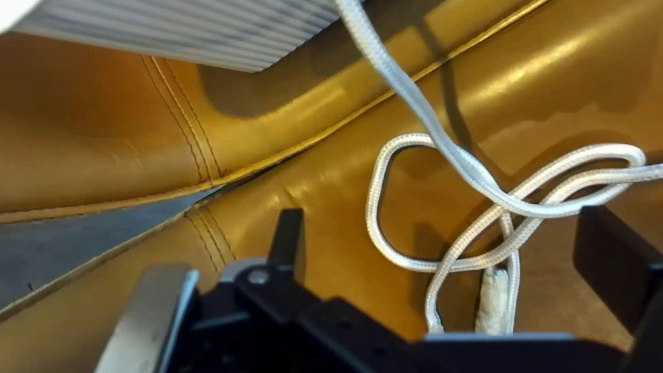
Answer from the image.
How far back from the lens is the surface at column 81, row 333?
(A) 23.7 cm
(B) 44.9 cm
(A) 23.7 cm
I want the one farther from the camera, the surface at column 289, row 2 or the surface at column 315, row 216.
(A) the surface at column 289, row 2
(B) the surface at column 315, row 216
(B) the surface at column 315, row 216
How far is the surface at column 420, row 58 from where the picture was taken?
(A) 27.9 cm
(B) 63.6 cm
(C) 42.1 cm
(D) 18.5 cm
(A) 27.9 cm
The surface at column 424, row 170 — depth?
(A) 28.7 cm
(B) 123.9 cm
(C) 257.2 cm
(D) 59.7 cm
(A) 28.7 cm
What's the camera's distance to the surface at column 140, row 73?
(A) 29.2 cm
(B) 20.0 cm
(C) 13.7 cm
(A) 29.2 cm
